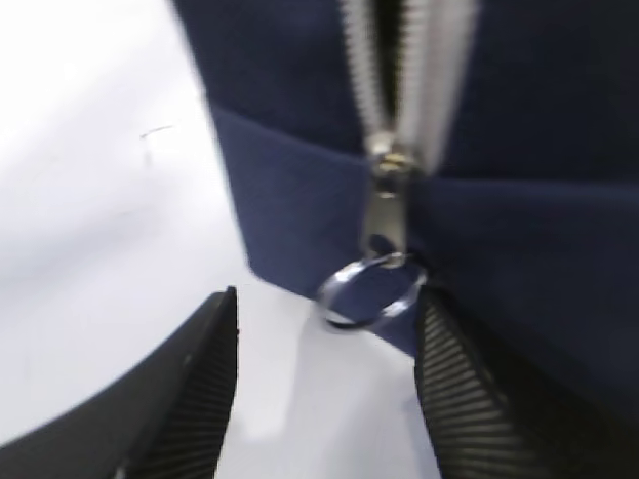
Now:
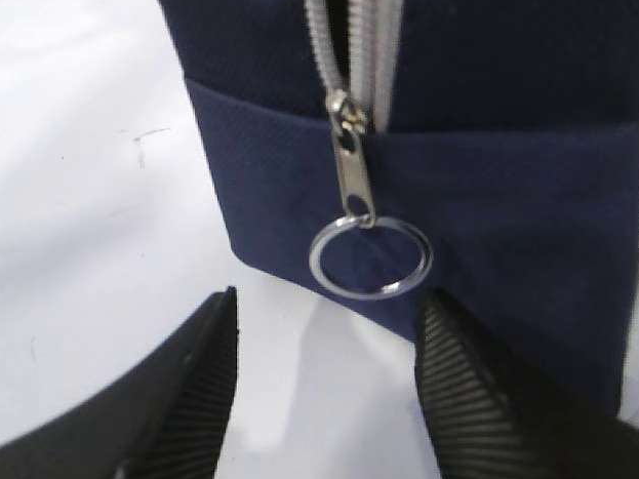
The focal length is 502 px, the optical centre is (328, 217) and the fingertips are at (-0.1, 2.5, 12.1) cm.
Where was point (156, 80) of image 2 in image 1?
[163, 76]
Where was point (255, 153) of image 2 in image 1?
[283, 182]
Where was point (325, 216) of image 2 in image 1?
[350, 250]
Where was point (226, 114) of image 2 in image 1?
[252, 142]
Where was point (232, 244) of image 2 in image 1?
[248, 262]
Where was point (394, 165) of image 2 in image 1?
[438, 209]
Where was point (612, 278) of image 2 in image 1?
out of view
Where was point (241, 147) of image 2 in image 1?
[267, 175]
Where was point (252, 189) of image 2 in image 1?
[276, 217]
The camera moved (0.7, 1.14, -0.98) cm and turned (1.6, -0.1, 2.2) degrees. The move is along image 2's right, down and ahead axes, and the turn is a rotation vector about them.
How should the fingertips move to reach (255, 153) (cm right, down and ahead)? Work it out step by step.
Match in image 1: (283, 182)
Lens distortion: small
With the camera's turn undone = (283, 182) rotated by (-1.6, 0.1, -2.2) degrees = (283, 198)
Parallax in y = 198 - 153 = 45 px
Pixels from centre = 198 - 217 = -19 px
Depth = (focal length · move down - pixels from centre · move ahead) / parallax = (502 · 1.14 - (-19) · (-0.98)) / 45 = (572.28 - 18.62) / 45 = 553.66 / 45 = 12.3 cm
Right of the camera = (x - centre x) · depth / focal length = (255 - 328) · 12.3 / 502 = -1.8 cm
Down from the camera = (y - centre y) · depth / focal length = (153 - 217) · 12.3 / 502 = -1.6 cm
Offset = (right, down, depth) - fingertips = (-1.8, -1.6, 12.3) - (-0.1, 2.5, 12.1) = (-1.7, -4.1, 0.2) cm
Between the fingers? no
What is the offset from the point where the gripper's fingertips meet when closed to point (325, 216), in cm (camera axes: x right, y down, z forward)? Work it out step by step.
Match in image 1: (350, 250)
Lens distortion: small
With the camera's turn undone = (350, 250) rotated by (-1.6, 0.1, -2.2) degrees = (352, 263)
Parallax in y = 263 - 216 = 47 px
Pixels from centre = 263 - 217 = 46 px
Depth = (focal length · move down - pixels from centre · move ahead) / parallax = (502 · 1.14 - 46 · (-0.98)) / 47 = (572.28 - (-45.08)) / 47 = 617.36 / 47 = 13.1 cm
Right of the camera = (x - centre x) · depth / focal length = (325 - 328) · 13.1 / 502 = -0.1 cm
Down from the camera = (y - centre y) · depth / focal length = (216 - 217) · 13.1 / 502 = 0.0 cm
Offset = (right, down, depth) - fingertips = (-0.1, 0.0, 13.1) - (-0.1, 2.5, 12.1) = (0.0, -2.5, 1.0) cm
Between the fingers? no
